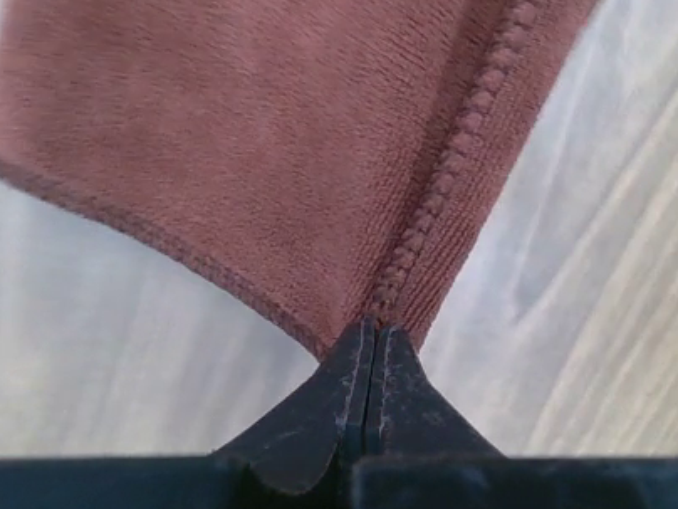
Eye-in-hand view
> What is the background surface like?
It is a pale greyish surface with streaks that look like wood grain.
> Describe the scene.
A dark gripper at the bottom of the view has its tips at the corner of a reddish-brown cloth. The cloth has stitched edges and extends up out of the frame. Behind it is a pale, streaked surface.
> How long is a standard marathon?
About 42.2 kilometres
> The surface at (182, 165) is how far from the camera? Answer in millimeters. A rough figure will do. Use a full sentence.
The surface at (182, 165) appears at a camera distance of 193mm.
> What's the depth of the surface at (19, 241) in this frame? Answer in millimeters. A rough figure will do. Use a full sentence.
Looking through the camera, the surface at (19, 241) is about 202mm away.
> Along the viewing direction, how far away is the towel near (299, 71)? Answer in millimeters. A rough figure will do. Use a full sentence.
The photo places the towel near (299, 71) at a depth of 182mm.
> How far is the surface at (511, 15) from where the picture was taken? Answer in millimeters. A rough figure will do. Use a full sentence.
The surface at (511, 15) is at a depth of 169mm.
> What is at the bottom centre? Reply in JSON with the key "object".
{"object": "dark gripper fingers"}
